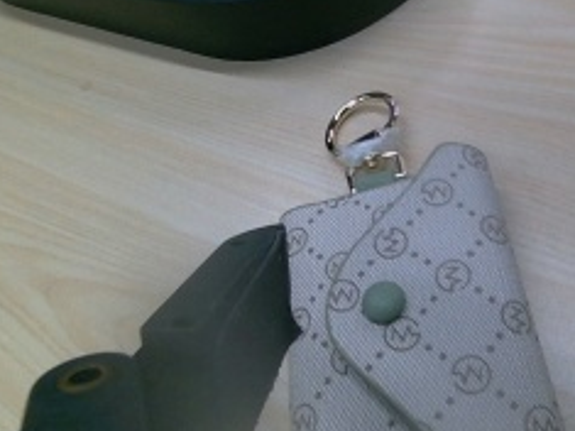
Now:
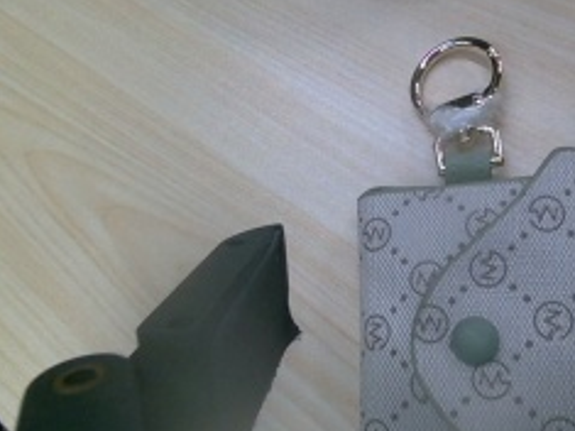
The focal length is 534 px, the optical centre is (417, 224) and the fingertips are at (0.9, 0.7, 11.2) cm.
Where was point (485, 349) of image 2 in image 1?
[394, 308]
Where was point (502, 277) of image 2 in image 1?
[404, 248]
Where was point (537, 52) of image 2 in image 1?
[427, 98]
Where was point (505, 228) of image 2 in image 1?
[402, 208]
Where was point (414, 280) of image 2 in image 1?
[329, 270]
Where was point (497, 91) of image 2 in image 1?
[395, 125]
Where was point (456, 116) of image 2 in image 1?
[361, 145]
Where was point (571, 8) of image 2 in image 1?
[451, 63]
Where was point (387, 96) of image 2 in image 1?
[308, 151]
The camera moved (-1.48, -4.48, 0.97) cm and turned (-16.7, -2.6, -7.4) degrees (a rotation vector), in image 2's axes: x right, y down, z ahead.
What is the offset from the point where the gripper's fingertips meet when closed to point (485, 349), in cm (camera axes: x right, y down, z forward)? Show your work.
Same point in image 1: (394, 308)
Lens distortion: small
With the camera's turn undone = (394, 308) rotated by (16.7, 2.6, 7.4) degrees = (418, 150)
Shift in y = 150 - 349 = -199 px
Pixels from centre = 150 - 224 = -74 px
Depth = (focal length * move down - pixels from centre * move ahead) / shift = (534 * (-4.48) - (-74) * 0.97) / (-199) = (-2392.32 - (-71.78)) / (-199) = -2320.54 / (-199) = 11.7 cm
Right of the camera = (x - centre x) * depth / focal length = (485 - 417) * 11.7 / 534 = 1.5 cm
Down from the camera = (y - centre y) * depth / focal length = (349 - 224) * 11.7 / 534 = 2.7 cm
Offset = (right, down, depth) - fingertips = (1.5, 2.7, 11.7) - (0.9, 0.7, 11.2) = (0.6, 2.0, 0.5) cm
Between the fingers? no
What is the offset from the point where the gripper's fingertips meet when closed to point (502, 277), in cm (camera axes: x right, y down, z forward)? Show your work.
Same point in image 1: (404, 248)
Lens distortion: small
With the camera's turn undone = (404, 248) rotated by (16.7, 2.6, 7.4) degrees = (436, 90)
Shift in y = 90 - 277 = -187 px
Pixels from centre = 90 - 224 = -134 px
Depth = (focal length * move down - pixels from centre * move ahead) / shift = (534 * (-4.48) - (-134) * 0.97) / (-187) = (-2392.32 - (-129.98)) / (-187) = -2262.34 / (-187) = 12.1 cm
Right of the camera = (x - centre x) * depth / focal length = (502 - 417) * 12.1 / 534 = 1.9 cm
Down from the camera = (y - centre y) * depth / focal length = (277 - 224) * 12.1 / 534 = 1.2 cm
Offset = (right, down, depth) - fingertips = (1.9, 1.2, 12.1) - (0.9, 0.7, 11.2) = (1.0, 0.5, 0.9) cm
Between the fingers? maybe
